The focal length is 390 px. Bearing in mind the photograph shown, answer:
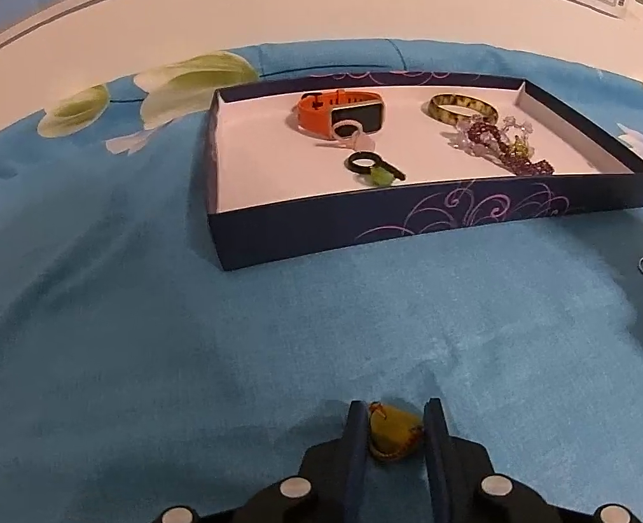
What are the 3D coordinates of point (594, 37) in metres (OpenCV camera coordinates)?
(0.353, -0.335, 0.382)

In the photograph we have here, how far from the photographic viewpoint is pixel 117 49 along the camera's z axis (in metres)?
0.318

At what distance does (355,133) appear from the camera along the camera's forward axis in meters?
0.260

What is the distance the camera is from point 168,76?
1.103 ft

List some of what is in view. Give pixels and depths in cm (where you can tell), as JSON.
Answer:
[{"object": "small yellow-green ring", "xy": [392, 436]}, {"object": "orange watch", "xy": [339, 109], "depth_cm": 25.3}, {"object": "green bangle", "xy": [473, 104]}, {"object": "dark blue tray", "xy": [433, 217], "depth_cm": 18.7}, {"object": "purple beaded bracelet", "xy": [507, 147]}, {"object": "green stone", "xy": [381, 177]}]

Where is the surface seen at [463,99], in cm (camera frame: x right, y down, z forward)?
(12.5, -15.5, 32.6)

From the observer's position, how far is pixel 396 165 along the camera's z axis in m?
0.242

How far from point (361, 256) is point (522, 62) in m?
0.384

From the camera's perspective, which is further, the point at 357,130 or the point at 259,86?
the point at 259,86

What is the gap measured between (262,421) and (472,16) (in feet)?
1.487

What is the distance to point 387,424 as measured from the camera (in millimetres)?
113

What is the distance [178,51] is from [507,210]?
34.4cm

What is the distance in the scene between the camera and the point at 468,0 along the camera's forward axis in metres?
0.350

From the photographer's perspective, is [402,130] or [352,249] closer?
[352,249]

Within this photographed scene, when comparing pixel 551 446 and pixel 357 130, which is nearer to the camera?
pixel 551 446

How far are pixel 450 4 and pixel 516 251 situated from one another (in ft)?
1.094

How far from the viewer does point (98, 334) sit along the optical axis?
0.506 feet

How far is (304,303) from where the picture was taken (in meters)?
0.163
